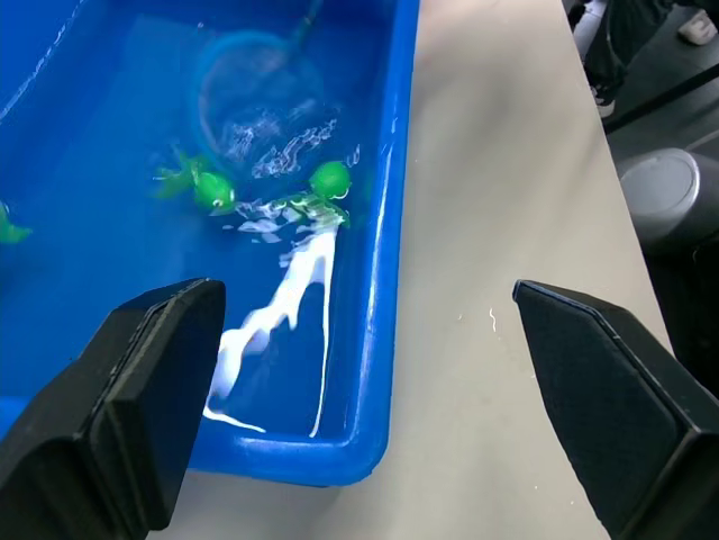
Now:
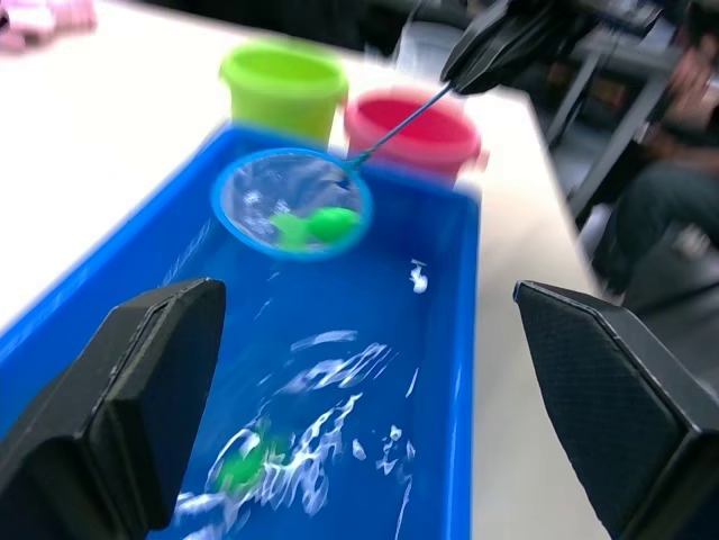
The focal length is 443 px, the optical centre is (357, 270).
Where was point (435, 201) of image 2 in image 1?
out of view
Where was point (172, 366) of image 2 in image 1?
on the gripper
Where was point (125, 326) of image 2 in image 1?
on the gripper
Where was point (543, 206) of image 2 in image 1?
out of view
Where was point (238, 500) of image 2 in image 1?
hidden
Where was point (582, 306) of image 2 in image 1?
on the gripper
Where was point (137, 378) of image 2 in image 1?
on the gripper
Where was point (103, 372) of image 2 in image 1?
on the gripper
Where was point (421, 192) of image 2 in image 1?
out of view
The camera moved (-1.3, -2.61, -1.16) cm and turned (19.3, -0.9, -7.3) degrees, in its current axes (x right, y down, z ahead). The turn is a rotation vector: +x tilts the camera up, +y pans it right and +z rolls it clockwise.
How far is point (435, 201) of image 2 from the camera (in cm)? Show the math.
In image 1: out of view, so can't triangulate
Depth ≈ 30.2 cm
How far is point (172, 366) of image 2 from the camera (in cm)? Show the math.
In image 1: it moves with the camera, so can't triangulate
Depth ≈ 6.8 cm
